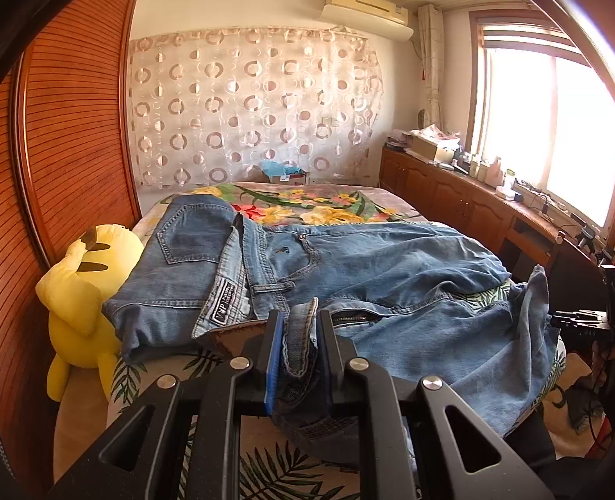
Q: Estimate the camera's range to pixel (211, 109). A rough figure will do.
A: approx. 162 centimeters
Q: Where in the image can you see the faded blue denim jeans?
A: (345, 270)
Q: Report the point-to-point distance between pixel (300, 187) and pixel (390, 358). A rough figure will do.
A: approx. 135 centimeters
